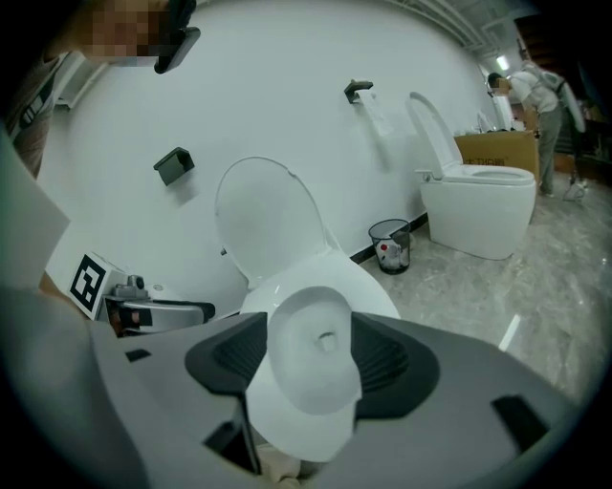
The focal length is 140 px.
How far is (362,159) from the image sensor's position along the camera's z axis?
75.4 cm

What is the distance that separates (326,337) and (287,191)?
54.4 cm

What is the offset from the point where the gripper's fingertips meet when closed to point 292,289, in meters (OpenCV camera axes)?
(-0.029, 0.083, 0.309)

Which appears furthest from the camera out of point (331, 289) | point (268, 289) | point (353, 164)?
point (353, 164)

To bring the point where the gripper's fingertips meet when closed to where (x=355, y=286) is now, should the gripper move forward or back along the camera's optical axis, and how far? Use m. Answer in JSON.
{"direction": "forward", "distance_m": 0.210}

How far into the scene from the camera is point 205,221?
2.267 feet

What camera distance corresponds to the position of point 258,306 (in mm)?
390

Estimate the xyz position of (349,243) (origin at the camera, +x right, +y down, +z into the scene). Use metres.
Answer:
(0.293, -0.006, 0.908)

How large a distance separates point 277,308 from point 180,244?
2.420 ft

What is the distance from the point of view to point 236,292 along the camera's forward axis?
2.813ft

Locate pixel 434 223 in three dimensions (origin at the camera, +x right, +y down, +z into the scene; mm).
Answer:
(823, -133, 723)

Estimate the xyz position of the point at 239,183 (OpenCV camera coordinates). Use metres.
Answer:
(-0.220, -0.205, 0.446)

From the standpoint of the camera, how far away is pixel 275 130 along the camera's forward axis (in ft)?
2.040

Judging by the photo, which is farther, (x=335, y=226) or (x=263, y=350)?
(x=335, y=226)

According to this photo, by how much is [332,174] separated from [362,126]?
0.376 meters

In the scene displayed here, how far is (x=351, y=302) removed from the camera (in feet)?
0.987

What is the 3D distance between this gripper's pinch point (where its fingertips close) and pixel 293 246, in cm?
39.3

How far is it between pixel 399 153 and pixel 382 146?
148 mm

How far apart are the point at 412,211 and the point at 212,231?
137.2 centimetres

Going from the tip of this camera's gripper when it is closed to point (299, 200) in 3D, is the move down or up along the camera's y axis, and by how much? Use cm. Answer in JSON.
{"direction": "up", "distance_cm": 20.1}

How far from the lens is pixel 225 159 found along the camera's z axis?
61.9 cm

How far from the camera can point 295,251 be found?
49.9cm

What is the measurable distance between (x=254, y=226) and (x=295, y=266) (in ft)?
0.629

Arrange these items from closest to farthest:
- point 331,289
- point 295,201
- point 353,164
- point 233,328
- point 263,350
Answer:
point 233,328
point 263,350
point 331,289
point 295,201
point 353,164

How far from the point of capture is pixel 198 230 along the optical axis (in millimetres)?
696

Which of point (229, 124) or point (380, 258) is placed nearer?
point (229, 124)
